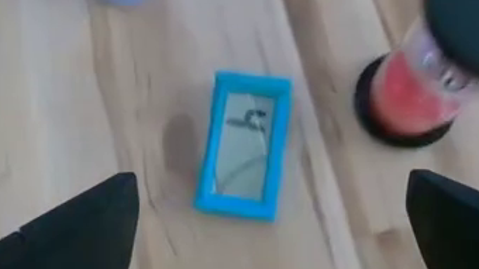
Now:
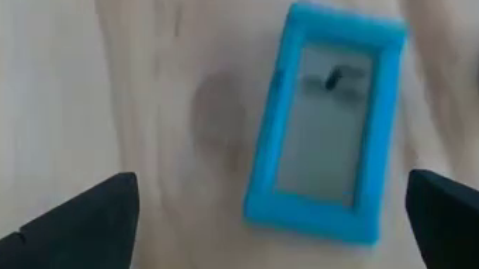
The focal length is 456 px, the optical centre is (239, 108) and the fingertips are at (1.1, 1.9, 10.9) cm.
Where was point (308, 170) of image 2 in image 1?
[234, 178]
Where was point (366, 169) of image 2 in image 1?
[270, 174]
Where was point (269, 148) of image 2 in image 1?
[209, 165]
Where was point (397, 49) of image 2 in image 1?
[287, 95]
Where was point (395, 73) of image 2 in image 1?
[286, 111]
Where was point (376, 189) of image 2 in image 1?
[275, 186]
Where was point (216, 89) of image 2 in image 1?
[177, 126]
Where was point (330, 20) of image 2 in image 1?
[243, 81]
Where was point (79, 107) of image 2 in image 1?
[92, 146]
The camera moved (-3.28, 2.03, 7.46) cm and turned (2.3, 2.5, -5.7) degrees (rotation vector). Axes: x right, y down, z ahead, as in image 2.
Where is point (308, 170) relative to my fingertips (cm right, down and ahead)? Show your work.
In image 1: (234, 178)
Lens distortion: small
Without the rotation = (234, 178) rotated by (-2.3, -2.5, 5.7) degrees = (206, 195)
Shift in x = 206 - 308 = -102 px
Pixels from centre = 206 - 239 = -33 px
Depth = (focal length * move right - pixels from centre * move ahead) / shift = (456 * (-3.28) - (-33) * 7.46) / (-102) = (-1495.68 - (-246.18)) / (-102) = -1249.5 / (-102) = 12.2 cm
Right of the camera = (x - centre x) * depth / focal length = (308 - 239) * 12.2 / 456 = 1.8 cm
Down from the camera = (y - centre y) * depth / focal length = (170 - 108) * 12.2 / 456 = 1.7 cm
Offset = (right, down, depth) - fingertips = (1.8, 1.7, 12.2) - (1.1, 1.9, 10.9) = (0.7, -0.2, 1.3) cm
Between the fingers? maybe
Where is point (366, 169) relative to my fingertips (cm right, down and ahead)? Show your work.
In image 1: (270, 174)
Lens distortion: small
Without the rotation = (270, 174) rotated by (-2.3, -2.5, 5.7) degrees = (243, 194)
Shift in x = 243 - 366 = -123 px
Pixels from centre = 243 - 239 = 4 px
Depth = (focal length * move right - pixels from centre * move ahead) / shift = (456 * (-3.28) - 4 * 7.46) / (-123) = (-1495.68 - 29.84) / (-123) = -1525.52 / (-123) = 12.4 cm
Right of the camera = (x - centre x) * depth / focal length = (366 - 239) * 12.4 / 456 = 3.5 cm
Down from the camera = (y - centre y) * depth / focal length = (169 - 108) * 12.4 / 456 = 1.7 cm
Offset = (right, down, depth) - fingertips = (3.5, 1.7, 12.4) - (1.1, 1.9, 10.9) = (2.4, -0.2, 1.5) cm
Between the fingers? maybe
